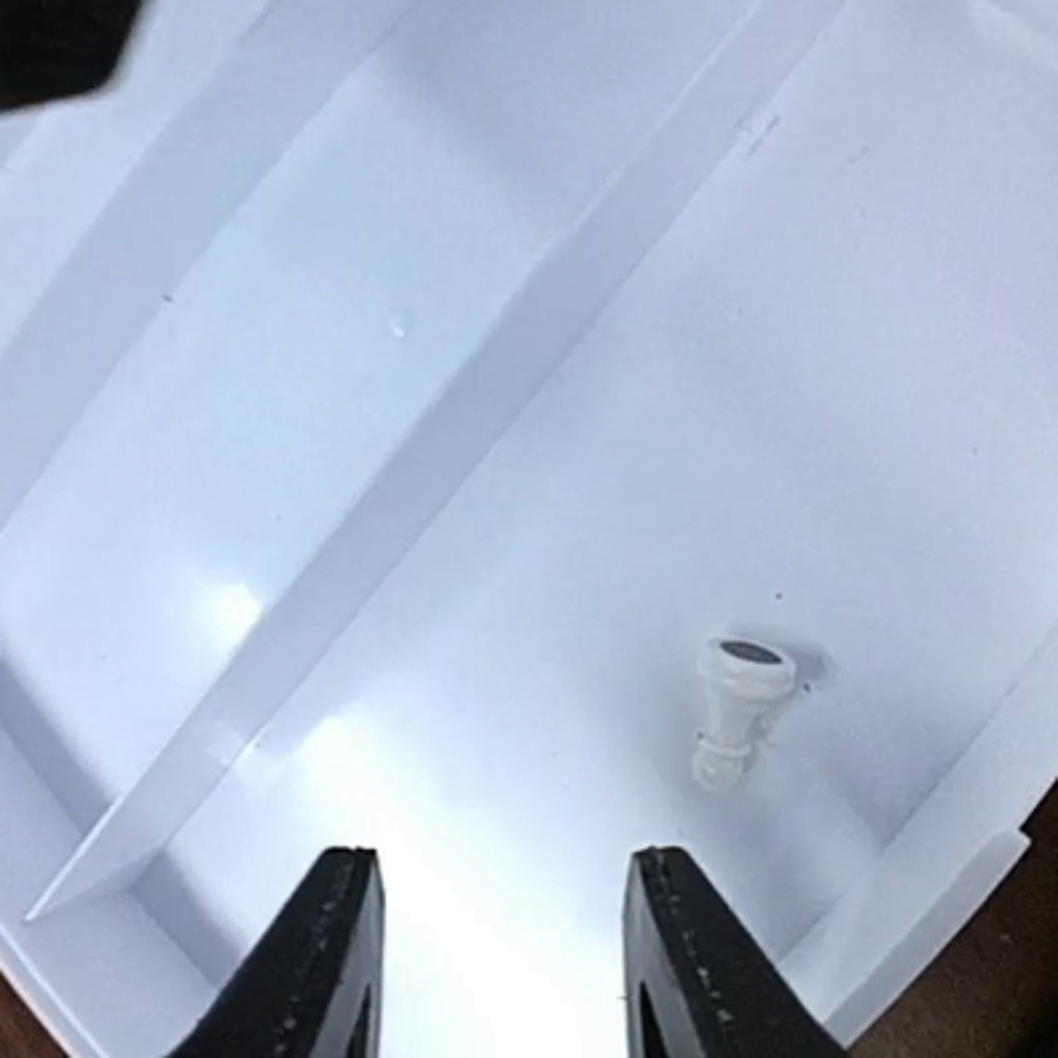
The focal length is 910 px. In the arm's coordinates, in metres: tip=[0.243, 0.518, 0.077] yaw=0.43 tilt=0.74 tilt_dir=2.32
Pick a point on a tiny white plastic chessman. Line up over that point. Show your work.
Tiny white plastic chessman: at (751, 684)
Where the gripper would land: (592, 816)
Offset right in the picture ≈ 0.027 m
Offset up in the picture ≈ 0.022 m
Picture right, in the arm's axes = (cos(yaw), sin(yaw)) = (cos(0.43), sin(0.43)) = (0.909, 0.417)
Picture up, in the arm's axes = (-sin(yaw), cos(yaw)) = (-0.417, 0.909)
Move = offset right * picture right + offset up * picture up = 0.027 * (0.909, 0.417) + 0.022 * (-0.417, 0.909) = (0.015, 0.031) m
Target = tip + move = (0.243, 0.518) + (0.015, 0.031) = (0.258, 0.549) m
Distance to move = sqrt(0.015^2 + 0.031^2) = 0.034 m
Lined up before moving (within 0.02 m)? 0.034 >= 0.02, so no
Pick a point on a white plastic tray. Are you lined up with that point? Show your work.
White plastic tray: at (630, 212)
Where the gripper would land: (592, 816)
Offset right in the picture ≈ 0.014 m
Offset up in the picture ≈ 0.097 m
Picture right, in the arm's axes = (cos(yaw), sin(yaw)) = (cos(0.43), sin(0.43)) = (0.909, 0.417)
Picture up, in the arm's axes = (-sin(yaw), cos(yaw)) = (-0.417, 0.909)
Move = offset right * picture right + offset up * picture up = 0.014 * (0.909, 0.417) + 0.097 * (-0.417, 0.909) = (-0.028, 0.094) m
Target = tip + move = (0.243, 0.518) + (-0.028, 0.094) = (0.215, 0.612) m
Distance to move = sqrt((-0.028)^2 + 0.094^2) = 0.098 m
Lined up (within 0.02 m)? 0.098 >= 0.02, so no
